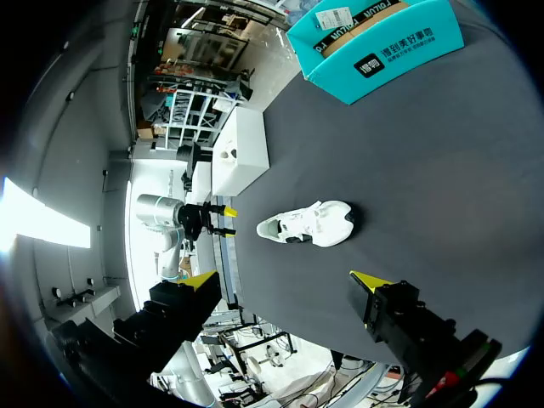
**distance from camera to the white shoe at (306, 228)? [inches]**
Its depth is about 16.4 inches.

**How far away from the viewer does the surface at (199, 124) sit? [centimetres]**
I'd say 359.3 centimetres.

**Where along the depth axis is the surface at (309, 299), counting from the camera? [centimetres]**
I'd say 51.0 centimetres.

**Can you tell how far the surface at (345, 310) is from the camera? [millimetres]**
Close to 400 millimetres.

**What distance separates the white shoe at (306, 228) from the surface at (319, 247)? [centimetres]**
That's roughly 10.6 centimetres.

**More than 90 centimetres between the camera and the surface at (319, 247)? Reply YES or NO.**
NO

